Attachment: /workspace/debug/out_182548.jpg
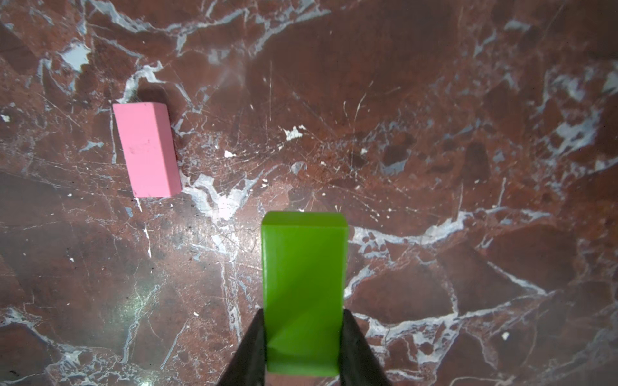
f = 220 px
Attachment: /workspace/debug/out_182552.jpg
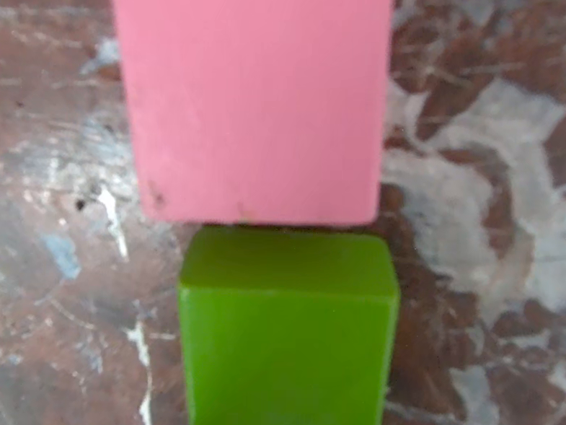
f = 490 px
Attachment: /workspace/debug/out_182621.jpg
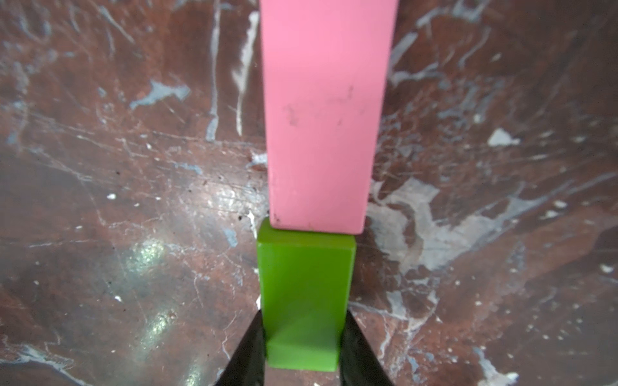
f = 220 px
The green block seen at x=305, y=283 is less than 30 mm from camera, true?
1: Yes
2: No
2: No
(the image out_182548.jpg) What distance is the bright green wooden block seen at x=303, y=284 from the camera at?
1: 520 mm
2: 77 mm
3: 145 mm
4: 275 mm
2: 77 mm
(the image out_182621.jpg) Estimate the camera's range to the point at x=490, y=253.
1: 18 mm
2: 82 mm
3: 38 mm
2: 82 mm
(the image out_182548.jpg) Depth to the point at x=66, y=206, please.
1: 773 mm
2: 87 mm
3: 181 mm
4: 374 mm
3: 181 mm
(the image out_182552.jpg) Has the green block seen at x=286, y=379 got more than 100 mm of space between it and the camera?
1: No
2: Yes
1: No
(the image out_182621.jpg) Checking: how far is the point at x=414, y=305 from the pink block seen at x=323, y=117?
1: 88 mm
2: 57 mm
1: 88 mm
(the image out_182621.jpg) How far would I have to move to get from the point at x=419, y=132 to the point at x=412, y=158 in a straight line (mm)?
8 mm
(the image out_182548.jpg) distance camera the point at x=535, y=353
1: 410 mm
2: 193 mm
2: 193 mm
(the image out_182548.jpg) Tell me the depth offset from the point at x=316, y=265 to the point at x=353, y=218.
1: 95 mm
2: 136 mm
1: 95 mm
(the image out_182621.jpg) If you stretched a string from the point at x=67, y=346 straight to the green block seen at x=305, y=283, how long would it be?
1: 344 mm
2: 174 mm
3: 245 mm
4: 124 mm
2: 174 mm
